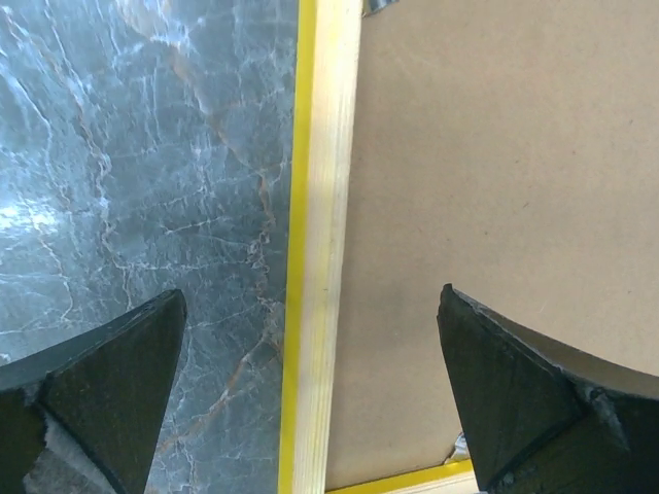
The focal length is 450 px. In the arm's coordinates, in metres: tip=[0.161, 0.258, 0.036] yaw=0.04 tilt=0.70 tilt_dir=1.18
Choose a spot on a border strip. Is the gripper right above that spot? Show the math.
Border strip: at (327, 50)
Where the gripper would land: (292, 279)
Error right in the image ≈ 0.012 m
Error up in the image ≈ 0.081 m
Image right, in the arm's axes = (cos(yaw), sin(yaw)) = (cos(0.04), sin(0.04)) = (0.999, 0.040)
Image up, in the arm's axes = (-sin(yaw), cos(yaw)) = (-0.040, 0.999)
Move = error right * image right + error up * image up = 0.012 * (0.999, 0.040) + 0.081 * (-0.040, 0.999) = (0.009, 0.081) m
New position = tip + move = (0.161, 0.258) + (0.009, 0.081) = (0.170, 0.339) m
Distance to move = sqrt(0.009^2 + 0.081^2) = 0.081 m
Lined up (within 0.02 m)? 0.081 >= 0.02, so no
